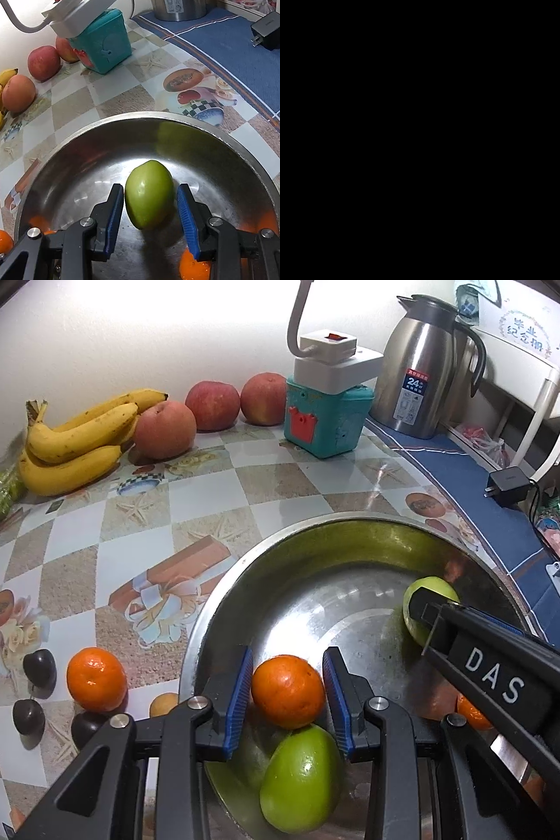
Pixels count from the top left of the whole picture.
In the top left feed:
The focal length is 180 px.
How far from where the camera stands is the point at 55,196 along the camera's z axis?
0.165 metres

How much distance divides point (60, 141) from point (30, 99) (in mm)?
148

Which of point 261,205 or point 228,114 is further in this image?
point 228,114

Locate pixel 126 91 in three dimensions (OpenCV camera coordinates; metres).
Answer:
(-0.018, -0.063, 0.227)

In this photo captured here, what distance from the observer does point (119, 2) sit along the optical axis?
0.337 m

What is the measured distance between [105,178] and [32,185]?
7.8 cm

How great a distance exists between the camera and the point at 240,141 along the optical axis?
0.151 metres

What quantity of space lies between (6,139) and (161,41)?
330 millimetres

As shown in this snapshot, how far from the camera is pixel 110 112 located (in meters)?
0.214

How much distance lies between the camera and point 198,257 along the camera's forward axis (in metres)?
0.062

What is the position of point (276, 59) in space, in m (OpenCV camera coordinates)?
(0.209, -0.127, 0.194)

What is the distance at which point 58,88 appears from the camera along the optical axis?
0.937 ft

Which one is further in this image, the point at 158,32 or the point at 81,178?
the point at 158,32

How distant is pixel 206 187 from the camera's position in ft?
0.458

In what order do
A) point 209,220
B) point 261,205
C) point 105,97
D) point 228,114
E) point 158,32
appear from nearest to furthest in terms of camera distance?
1. point 209,220
2. point 261,205
3. point 228,114
4. point 105,97
5. point 158,32

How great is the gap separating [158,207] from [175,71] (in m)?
0.177

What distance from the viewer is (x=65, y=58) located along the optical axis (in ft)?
1.017
